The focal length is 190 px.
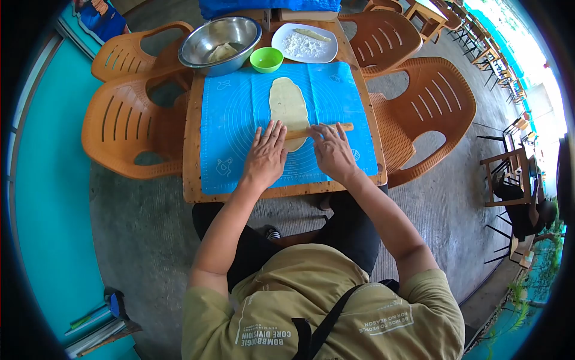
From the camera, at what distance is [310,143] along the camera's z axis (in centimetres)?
48.5

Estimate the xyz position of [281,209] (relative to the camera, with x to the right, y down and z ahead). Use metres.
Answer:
(-0.057, 0.176, 1.056)

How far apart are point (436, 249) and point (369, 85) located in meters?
1.442

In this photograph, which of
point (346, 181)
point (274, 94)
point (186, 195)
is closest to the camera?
point (346, 181)

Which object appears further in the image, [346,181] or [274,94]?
[274,94]

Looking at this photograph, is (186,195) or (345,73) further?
(345,73)

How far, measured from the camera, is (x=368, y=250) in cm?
49.1

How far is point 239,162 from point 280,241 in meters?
0.303

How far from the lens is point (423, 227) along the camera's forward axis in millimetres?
1102

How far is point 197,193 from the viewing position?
451mm

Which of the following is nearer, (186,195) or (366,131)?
(186,195)

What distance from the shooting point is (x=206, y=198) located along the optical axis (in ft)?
1.479

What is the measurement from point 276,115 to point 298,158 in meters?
0.137

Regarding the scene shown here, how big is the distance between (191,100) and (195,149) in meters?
0.175

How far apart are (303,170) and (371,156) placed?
20.9 cm

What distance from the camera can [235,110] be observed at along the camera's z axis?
1.597 ft

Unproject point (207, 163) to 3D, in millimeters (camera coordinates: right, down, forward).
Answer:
(-227, -41, 462)

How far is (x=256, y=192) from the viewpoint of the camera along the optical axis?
15.29 inches

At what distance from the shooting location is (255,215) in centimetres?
104.1

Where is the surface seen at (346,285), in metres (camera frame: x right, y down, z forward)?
(0.105, 0.204, 0.299)

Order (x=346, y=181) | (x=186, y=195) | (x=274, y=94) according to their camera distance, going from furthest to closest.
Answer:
(x=274, y=94) > (x=186, y=195) > (x=346, y=181)

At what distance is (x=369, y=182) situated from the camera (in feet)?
1.243

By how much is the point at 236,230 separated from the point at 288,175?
191 mm
